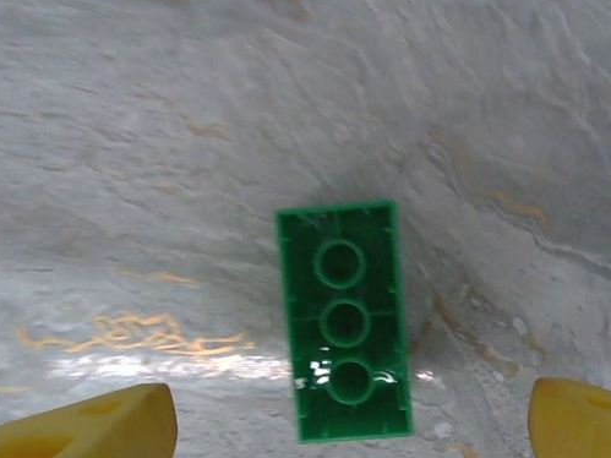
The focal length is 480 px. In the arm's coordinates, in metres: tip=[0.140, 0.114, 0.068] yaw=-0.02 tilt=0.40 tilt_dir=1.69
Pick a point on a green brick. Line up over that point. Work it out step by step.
Green brick: pixel (339, 249)
Spot straight below the gripper: (360, 351)
Error right in the picture ≈ -0.005 m
Error up in the picture ≈ 0.028 m
Picture right, in the arm's axes = (cos(yaw), sin(yaw)) = (cos(-0.02), sin(-0.02)) = (1.000, -0.020)
Picture up, in the arm's axes = (-sin(yaw), cos(yaw)) = (0.020, 1.000)
Move = error right * picture right + error up * picture up = -0.005 * (1.000, -0.020) + 0.028 * (0.020, 1.000) = (-0.004, 0.028) m
Goal = tip + move = (0.140, 0.114) + (-0.004, 0.028) = (0.136, 0.142) m
Length of the move = sqrt((-0.004)^2 + 0.028^2) = 0.028 m
Lined up to begin with (within 0.02 m)? 0.028 >= 0.02, so no
